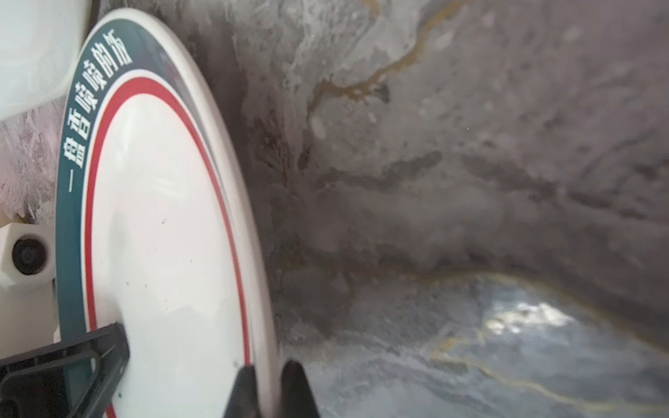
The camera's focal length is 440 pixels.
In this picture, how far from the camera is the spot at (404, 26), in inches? Estimated at 3.1in.
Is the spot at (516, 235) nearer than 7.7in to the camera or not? yes
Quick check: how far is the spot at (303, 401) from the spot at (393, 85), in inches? It comes to 2.2in.
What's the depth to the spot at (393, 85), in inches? The spot at (393, 85) sits about 3.4in away.
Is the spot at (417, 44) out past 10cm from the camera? no
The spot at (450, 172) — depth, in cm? The depth is 8.7cm.
